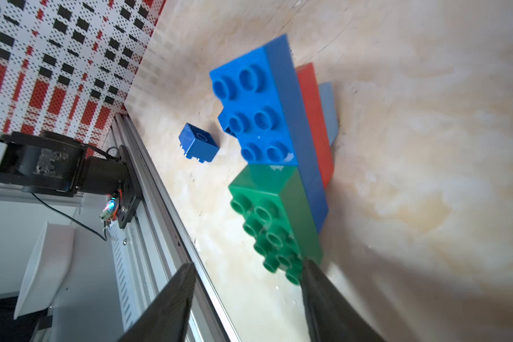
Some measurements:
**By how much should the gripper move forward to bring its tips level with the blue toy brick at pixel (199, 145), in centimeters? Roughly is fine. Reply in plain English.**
Along the tool axis, the blue toy brick at pixel (199, 145) sits beyond the tool tip by 12 centimeters.

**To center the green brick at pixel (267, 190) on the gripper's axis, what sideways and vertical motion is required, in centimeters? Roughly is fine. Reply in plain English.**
In gripper coordinates, pointing the fingers straight at the green brick at pixel (267, 190) calls for a shift of 1 centimeter right and 4 centimeters up.

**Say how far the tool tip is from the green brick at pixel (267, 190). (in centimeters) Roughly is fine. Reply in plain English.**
From the fingertips, the distance to the green brick at pixel (267, 190) comes to 4 centimeters.

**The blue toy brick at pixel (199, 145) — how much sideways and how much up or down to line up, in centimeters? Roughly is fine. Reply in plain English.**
For a straight-on approach to the blue toy brick at pixel (199, 145), shift the end effector 5 centimeters left and 2 centimeters up.

